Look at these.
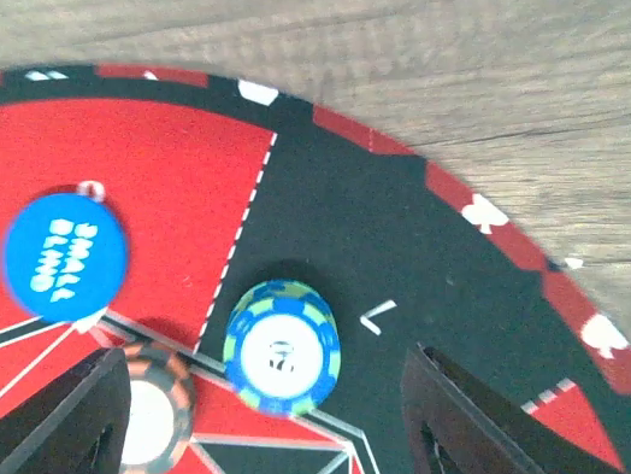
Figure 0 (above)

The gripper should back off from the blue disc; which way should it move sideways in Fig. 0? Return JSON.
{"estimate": "right"}
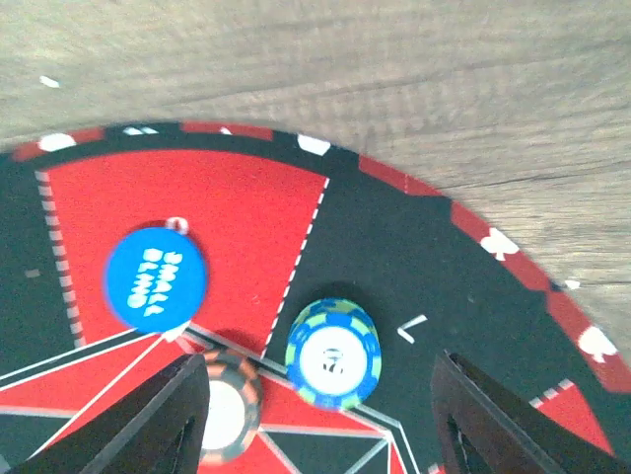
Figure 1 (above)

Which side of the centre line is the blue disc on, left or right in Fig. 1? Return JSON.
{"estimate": "left"}
